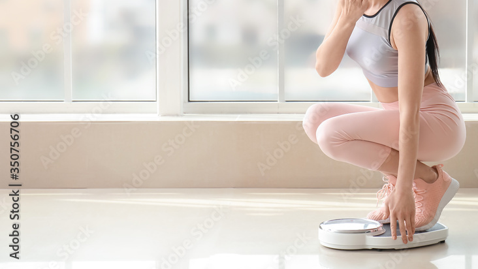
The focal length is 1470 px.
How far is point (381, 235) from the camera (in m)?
4.21
